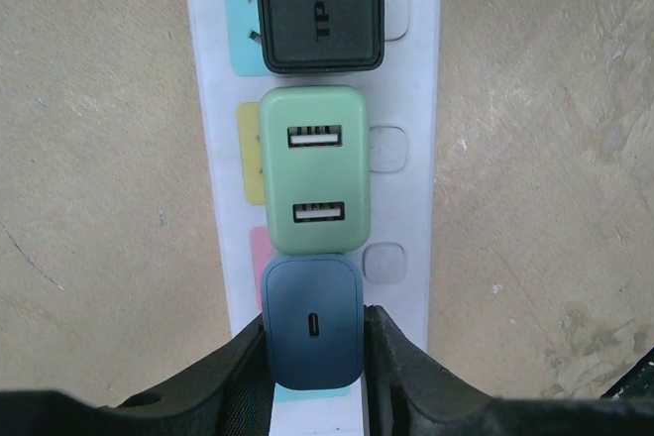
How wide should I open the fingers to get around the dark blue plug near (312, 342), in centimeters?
Just about 3 centimeters.
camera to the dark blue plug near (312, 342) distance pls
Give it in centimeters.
Its depth is about 13 centimeters.
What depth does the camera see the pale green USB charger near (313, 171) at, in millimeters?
It's 112 millimeters away.
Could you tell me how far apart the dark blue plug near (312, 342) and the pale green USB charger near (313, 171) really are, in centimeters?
Straight line: 5 centimeters.
